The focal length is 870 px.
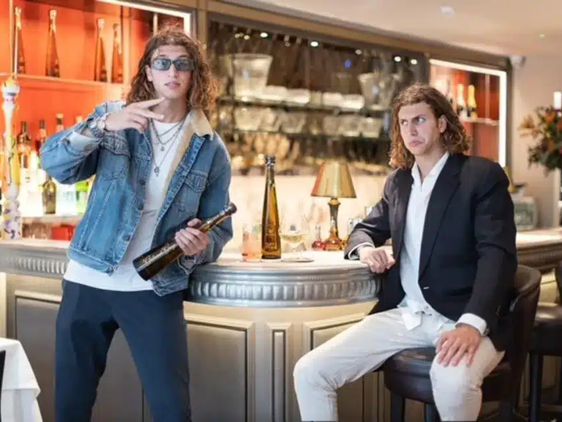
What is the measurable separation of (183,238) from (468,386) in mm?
870

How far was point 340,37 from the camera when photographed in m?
5.92

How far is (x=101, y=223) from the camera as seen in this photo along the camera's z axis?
8.29 feet

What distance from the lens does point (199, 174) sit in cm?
258

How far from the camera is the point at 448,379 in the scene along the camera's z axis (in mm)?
2195

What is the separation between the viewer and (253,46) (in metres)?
5.41

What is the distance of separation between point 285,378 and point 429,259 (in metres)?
0.75

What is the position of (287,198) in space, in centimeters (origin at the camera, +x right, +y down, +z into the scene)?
(4, -8, 589)

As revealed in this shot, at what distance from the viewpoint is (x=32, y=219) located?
4200mm

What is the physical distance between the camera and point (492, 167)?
8.20ft

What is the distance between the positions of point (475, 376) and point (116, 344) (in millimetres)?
1534

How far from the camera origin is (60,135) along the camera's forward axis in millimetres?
2493

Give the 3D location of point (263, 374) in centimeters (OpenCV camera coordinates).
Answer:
(-6, 55, 294)

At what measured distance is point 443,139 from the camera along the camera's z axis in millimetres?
2634

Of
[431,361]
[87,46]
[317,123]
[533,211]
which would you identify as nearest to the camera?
[431,361]

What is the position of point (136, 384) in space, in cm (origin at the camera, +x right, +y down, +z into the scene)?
(-54, 65, 323)

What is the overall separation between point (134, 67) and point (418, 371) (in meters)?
3.09

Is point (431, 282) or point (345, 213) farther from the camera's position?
point (345, 213)

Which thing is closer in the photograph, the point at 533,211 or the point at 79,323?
the point at 79,323

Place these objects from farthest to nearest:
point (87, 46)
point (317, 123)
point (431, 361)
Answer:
point (317, 123) > point (87, 46) > point (431, 361)

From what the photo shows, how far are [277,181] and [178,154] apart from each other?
3.21m

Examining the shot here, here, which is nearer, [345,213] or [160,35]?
[160,35]

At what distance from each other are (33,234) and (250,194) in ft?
5.46
